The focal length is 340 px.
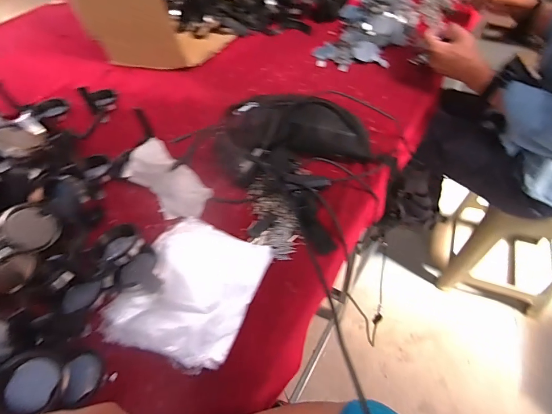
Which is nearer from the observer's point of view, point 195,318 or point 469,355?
point 195,318

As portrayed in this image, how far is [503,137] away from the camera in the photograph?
62.2 cm

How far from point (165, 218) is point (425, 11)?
89.5 cm

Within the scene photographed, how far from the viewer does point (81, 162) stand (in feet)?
2.220

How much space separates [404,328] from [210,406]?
2.949ft

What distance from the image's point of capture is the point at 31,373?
420 mm

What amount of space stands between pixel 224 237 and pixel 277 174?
15.5cm

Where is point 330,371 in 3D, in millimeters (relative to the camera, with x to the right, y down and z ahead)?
(173, 520, 1052)

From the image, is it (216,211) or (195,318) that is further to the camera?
(216,211)

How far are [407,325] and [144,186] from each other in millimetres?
971

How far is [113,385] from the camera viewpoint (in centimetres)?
42.7

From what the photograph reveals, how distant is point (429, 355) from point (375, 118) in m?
0.843

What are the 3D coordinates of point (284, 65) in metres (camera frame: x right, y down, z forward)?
(0.023, -0.348, 0.825)

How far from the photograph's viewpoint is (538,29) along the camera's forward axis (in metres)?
0.774

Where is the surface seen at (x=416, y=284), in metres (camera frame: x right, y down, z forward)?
(0.528, 0.291, 1.219)

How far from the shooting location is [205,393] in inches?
16.12

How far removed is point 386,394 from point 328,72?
963 mm

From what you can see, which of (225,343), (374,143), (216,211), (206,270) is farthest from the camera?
(374,143)

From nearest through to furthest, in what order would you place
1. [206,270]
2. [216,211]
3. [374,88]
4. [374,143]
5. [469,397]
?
[206,270] → [216,211] → [374,143] → [374,88] → [469,397]

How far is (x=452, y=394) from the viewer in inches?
38.80

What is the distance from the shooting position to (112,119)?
773 mm

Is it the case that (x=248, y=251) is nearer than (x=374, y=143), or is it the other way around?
(x=248, y=251)

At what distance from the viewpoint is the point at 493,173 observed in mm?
752
